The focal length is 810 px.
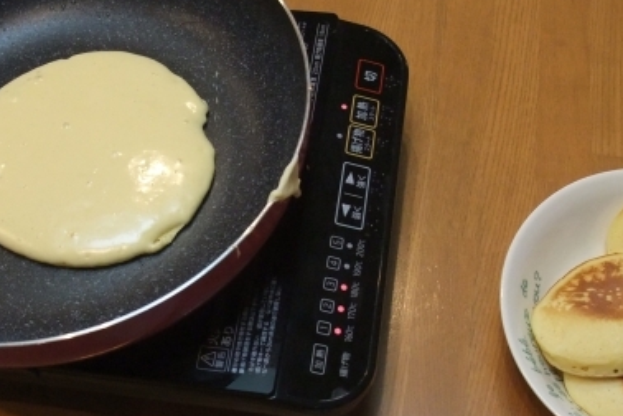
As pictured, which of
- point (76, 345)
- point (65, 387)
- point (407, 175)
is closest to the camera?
point (76, 345)

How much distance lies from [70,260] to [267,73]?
213 mm

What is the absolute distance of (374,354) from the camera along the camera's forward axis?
53 cm

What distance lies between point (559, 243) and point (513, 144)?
0.11m

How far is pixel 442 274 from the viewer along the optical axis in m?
0.62

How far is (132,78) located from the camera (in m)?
0.66

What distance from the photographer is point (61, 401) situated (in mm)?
573

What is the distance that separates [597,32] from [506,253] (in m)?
0.27

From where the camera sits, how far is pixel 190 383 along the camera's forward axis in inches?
20.6

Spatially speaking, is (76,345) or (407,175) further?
(407,175)

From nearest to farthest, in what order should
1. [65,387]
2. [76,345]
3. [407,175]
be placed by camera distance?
[76,345] → [65,387] → [407,175]

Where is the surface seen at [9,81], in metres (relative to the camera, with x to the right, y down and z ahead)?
(-0.25, -0.10, 0.69)

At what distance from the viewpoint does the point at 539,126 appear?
698 mm

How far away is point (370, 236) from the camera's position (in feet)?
1.91

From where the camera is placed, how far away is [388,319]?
1.96 ft

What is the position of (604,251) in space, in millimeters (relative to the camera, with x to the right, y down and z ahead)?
(223, 34, 622)

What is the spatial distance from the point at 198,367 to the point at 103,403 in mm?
91

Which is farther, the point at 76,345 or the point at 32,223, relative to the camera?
the point at 32,223

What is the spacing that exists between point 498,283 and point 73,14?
0.43 meters

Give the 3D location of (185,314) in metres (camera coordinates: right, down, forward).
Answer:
(-0.08, 0.07, 0.49)

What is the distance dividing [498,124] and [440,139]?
2.0 inches

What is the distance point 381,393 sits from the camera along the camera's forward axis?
0.56 metres
